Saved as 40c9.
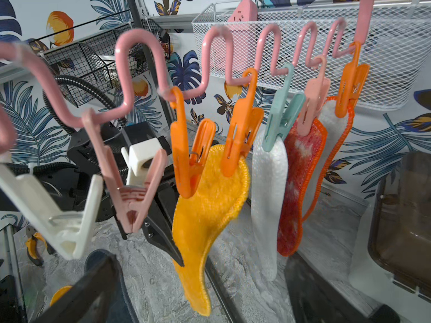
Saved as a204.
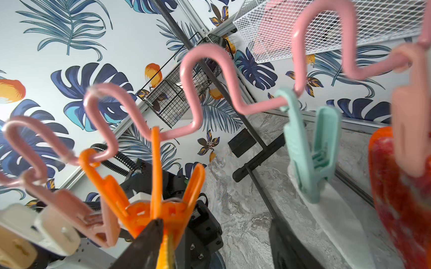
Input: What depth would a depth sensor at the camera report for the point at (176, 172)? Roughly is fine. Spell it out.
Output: thirty-three inches
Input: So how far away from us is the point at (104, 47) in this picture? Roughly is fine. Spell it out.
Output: twenty-four inches
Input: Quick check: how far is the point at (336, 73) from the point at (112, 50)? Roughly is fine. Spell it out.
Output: twenty-nine inches
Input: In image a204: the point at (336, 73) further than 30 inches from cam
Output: no
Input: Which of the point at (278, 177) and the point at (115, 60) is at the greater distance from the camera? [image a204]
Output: the point at (115, 60)
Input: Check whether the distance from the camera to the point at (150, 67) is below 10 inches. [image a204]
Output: no
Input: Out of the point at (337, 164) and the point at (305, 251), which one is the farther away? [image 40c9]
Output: the point at (337, 164)
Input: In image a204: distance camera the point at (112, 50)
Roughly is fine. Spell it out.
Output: twenty-four inches
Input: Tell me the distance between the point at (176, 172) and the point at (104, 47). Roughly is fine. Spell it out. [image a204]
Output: twenty-two inches
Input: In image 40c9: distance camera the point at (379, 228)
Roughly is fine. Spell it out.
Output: thirteen inches
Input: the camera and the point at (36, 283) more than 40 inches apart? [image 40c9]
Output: no
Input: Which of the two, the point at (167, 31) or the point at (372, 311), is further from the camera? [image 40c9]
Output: the point at (167, 31)
